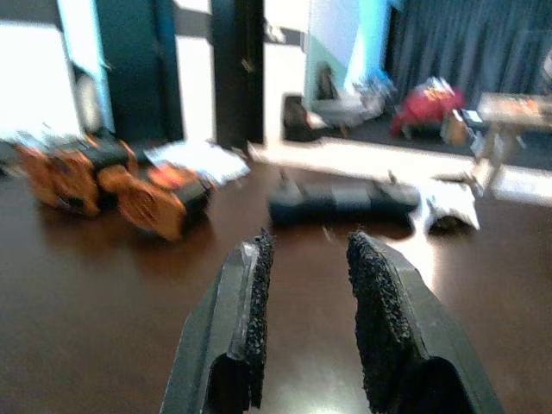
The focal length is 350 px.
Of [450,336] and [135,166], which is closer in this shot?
[450,336]

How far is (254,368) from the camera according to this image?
0.07m

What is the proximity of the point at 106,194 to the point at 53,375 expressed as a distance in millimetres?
283

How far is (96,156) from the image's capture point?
1.451 feet

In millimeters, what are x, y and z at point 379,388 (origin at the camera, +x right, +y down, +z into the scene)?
(23, 41, 76)

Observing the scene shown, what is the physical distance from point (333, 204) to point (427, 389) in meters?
0.36

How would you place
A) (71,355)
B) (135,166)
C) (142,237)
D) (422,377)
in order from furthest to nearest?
(135,166), (142,237), (71,355), (422,377)

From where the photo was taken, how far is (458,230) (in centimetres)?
39.6

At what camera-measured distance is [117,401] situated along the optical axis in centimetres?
19.6

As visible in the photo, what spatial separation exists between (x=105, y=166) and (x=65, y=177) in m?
0.05

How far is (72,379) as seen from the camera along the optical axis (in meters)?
0.21

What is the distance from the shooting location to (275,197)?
0.42m

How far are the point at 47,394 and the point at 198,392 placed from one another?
0.20 m

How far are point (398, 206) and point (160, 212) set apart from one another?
27.5cm

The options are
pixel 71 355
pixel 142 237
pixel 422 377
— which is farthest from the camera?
pixel 142 237

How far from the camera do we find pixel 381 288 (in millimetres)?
81

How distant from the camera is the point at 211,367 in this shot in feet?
0.21

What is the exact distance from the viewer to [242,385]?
0.226 feet

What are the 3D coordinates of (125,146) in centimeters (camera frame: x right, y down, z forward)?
(-21.5, -8.1, 49.7)

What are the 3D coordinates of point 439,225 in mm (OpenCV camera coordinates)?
(192, 26, 411)

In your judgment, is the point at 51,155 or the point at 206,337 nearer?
the point at 206,337

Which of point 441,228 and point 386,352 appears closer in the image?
point 386,352
